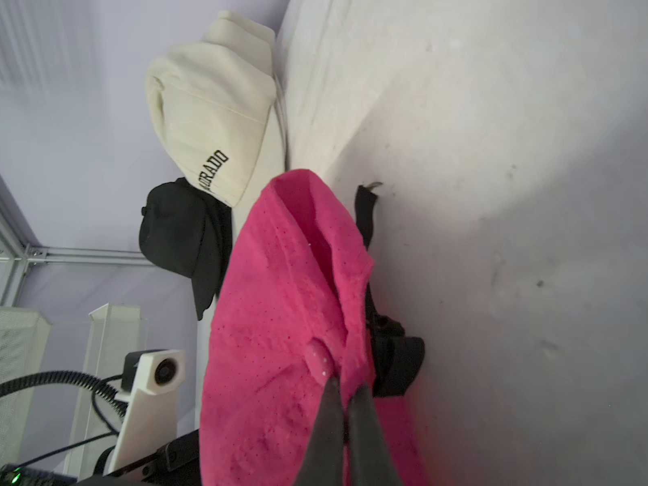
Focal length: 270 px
Question: I'm wondering how far point (422, 184) is from point (495, 115). I need it in centimeters. No need to be exact. Tell me briefly.
Answer: Point (495, 115) and point (422, 184) sit about 4 centimetres from each other.

Question: is point (422, 184) nearer to camera compared to point (353, 412)
Answer yes or no.
Answer: No

Question: Estimate the distance between the camera and point (472, 156). I need it in centimeters. No need to be exact. Tell me briefly.
Answer: The photo places point (472, 156) at a depth of 11 centimetres.

Question: What depth would a depth sensor at the camera report for point (495, 115)? I need it in centimeters. No need to be exact. Use a full sentence.
Answer: In this image, the depth of point (495, 115) is roughly 10 centimetres.

